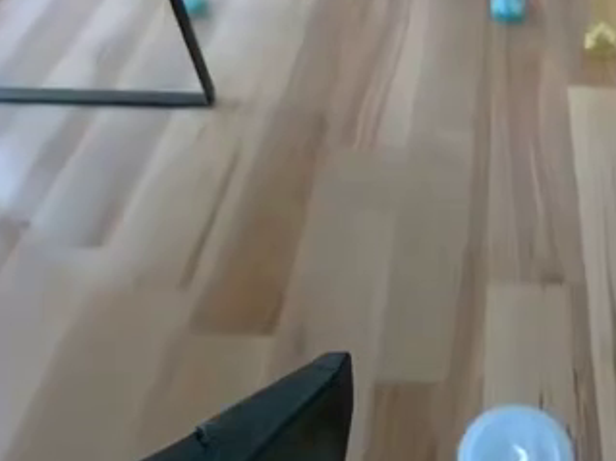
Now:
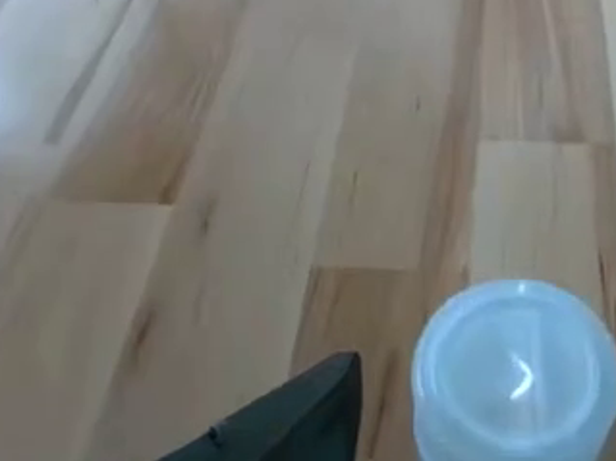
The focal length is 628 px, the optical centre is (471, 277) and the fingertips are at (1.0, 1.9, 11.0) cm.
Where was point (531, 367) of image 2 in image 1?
[526, 452]
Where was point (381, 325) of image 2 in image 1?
[423, 423]
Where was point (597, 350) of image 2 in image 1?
[560, 446]
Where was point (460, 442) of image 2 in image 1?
out of view
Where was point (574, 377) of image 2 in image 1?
[549, 460]
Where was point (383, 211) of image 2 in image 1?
[421, 339]
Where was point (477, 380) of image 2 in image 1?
out of view
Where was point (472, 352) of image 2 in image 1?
[492, 447]
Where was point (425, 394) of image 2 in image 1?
out of view
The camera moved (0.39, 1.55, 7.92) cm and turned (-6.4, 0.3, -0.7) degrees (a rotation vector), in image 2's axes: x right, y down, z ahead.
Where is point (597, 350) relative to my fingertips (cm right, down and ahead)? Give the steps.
Match in image 1: (560, 446)
Lens distortion: small
Without the rotation = (560, 446) rotated by (6.4, -0.3, 0.7) degrees = (553, 374)
Parallax in x = 553 - 597 = -44 px
Pixels from centre = 553 - 471 = 82 px
Depth = (focal length · move right - pixels from centre · move ahead) / parallax = (628 · 0.39 - 82 · 7.92) / (-44) = (244.92 - 649.44) / (-44) = -404.52 / (-44) = 9.2 cm
Right of the camera = (x - centre x) · depth / focal length = (597 - 471) · 9.2 / 628 = 1.8 cm
Down from the camera = (y - centre y) · depth / focal length = (350 - 277) · 9.2 / 628 = 1.1 cm
Offset = (right, down, depth) - fingertips = (1.8, 1.1, 9.2) - (1.0, 1.9, 11.0) = (0.8, -0.8, -1.8) cm
Is that point where the fingertips would close? maybe
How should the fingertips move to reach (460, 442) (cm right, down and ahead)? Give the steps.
Match in image 1: out of view, so can't triangulate
Estimated depth ≈ 9.1 cm
Right of the camera = (x - centre x) · depth / focal length = (460 - 471) · 9.1 / 628 = -0.2 cm
Down from the camera = (y - centre y) · depth / focal length = (442 - 277) · 9.1 / 628 = 2.4 cm
Offset = (right, down, depth) - fingertips = (-0.2, 2.4, 9.1) - (1.0, 1.9, 11.0) = (-1.2, 0.5, -1.9) cm
Is that point where the fingertips would close? yes
